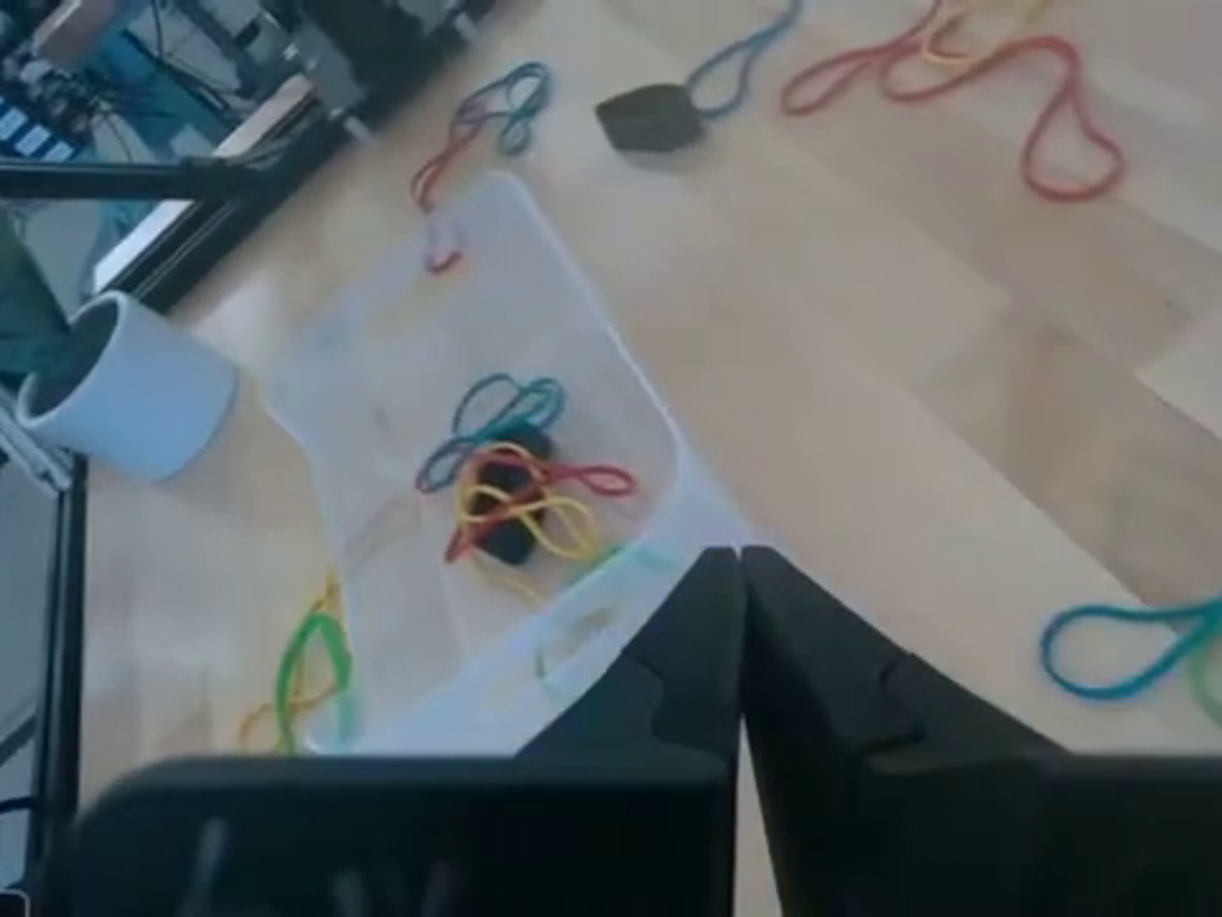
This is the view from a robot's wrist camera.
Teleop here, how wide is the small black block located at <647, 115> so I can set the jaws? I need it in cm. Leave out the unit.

3.3

